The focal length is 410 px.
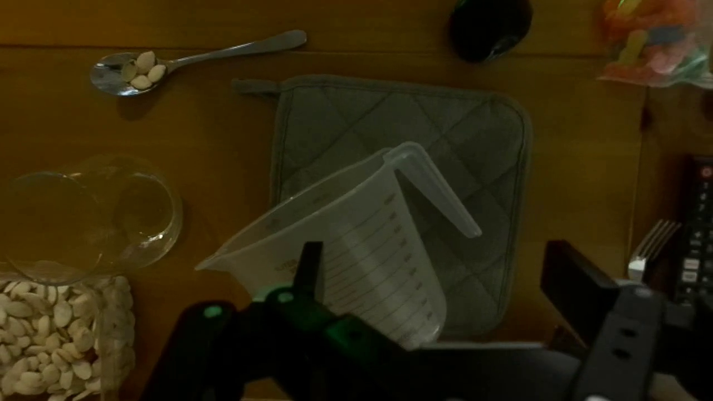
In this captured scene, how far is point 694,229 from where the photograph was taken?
1.047ft

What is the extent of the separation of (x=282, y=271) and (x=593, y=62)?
0.294 metres

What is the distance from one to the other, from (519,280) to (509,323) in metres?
0.039

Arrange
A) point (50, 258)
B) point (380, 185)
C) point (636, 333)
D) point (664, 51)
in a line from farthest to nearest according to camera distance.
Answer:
point (50, 258), point (664, 51), point (380, 185), point (636, 333)

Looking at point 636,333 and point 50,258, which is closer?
point 636,333

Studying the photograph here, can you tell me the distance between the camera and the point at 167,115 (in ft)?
1.124

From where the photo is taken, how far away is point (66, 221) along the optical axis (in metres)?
0.355

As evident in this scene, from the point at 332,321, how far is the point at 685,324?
0.315 ft

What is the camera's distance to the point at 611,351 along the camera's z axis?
8.5cm

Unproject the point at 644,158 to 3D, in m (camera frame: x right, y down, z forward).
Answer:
(0.235, -0.037, 0.336)

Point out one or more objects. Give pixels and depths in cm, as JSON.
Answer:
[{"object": "gray pot holder", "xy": [368, 120], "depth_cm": 33.3}, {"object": "spoon", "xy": [223, 53], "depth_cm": 32.9}, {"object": "translucent jug", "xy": [368, 245], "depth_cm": 22.2}]

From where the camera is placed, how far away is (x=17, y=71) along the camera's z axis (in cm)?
34.1

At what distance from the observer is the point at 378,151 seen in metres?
0.326

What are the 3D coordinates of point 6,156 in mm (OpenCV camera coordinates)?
(-302, -40, 351)

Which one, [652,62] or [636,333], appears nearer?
[636,333]

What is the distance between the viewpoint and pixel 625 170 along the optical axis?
0.338m

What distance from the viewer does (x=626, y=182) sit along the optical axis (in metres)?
0.339

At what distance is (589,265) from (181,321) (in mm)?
125
